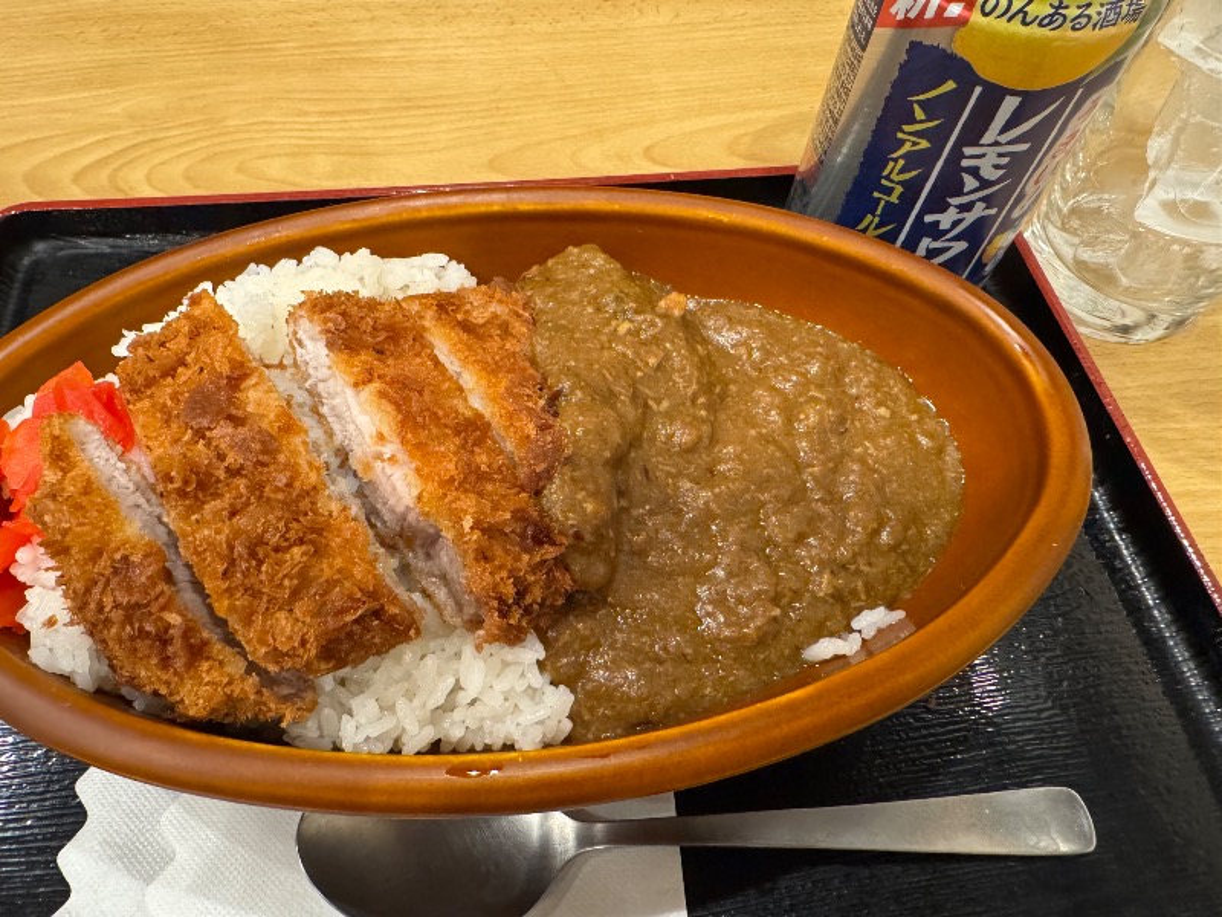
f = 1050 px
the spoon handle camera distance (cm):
24
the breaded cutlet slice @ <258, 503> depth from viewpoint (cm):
23
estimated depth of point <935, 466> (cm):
28
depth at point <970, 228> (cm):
30
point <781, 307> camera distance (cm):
31
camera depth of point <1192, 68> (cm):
31
